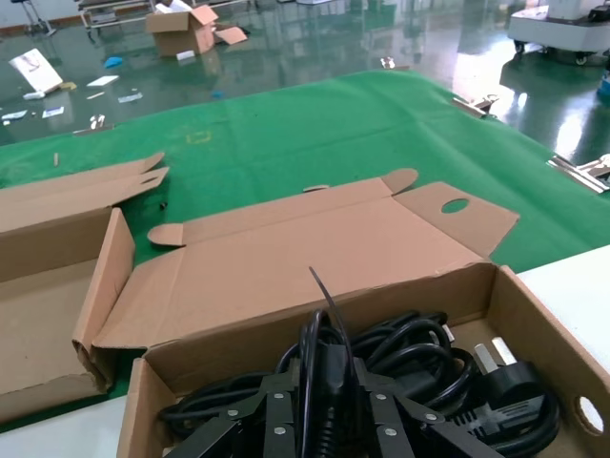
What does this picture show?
It shows a gripper at an open cardboard box of black power cables on a table with a green covering.
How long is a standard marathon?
About 42.2 kilometres
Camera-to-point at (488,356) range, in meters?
0.22 m
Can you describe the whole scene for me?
A dark gripper reaches over an open cardboard box holding black cables, with another open cardboard box to its left. They sit on a surface partly covered by a green sheet, with metal clips along its edges. Behind it is a shiny floor with scattered scraps and another cardboard box.
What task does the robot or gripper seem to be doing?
It seems to be moving black cables into or out of a cardboard box.
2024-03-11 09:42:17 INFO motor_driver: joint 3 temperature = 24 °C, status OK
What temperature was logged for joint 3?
24 °C
